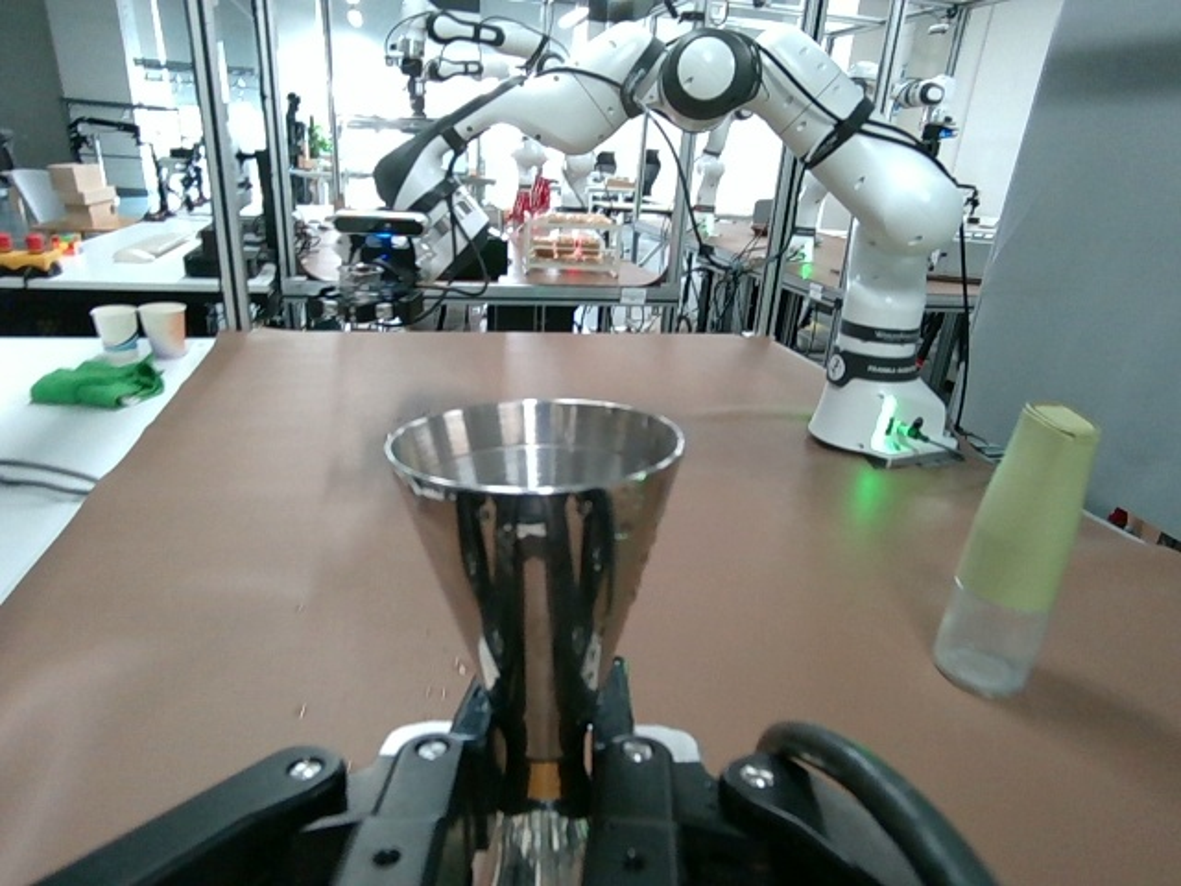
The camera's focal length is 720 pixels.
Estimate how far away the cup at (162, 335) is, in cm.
126.6
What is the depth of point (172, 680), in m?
0.535
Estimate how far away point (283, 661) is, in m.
0.563
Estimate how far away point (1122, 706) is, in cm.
58.1
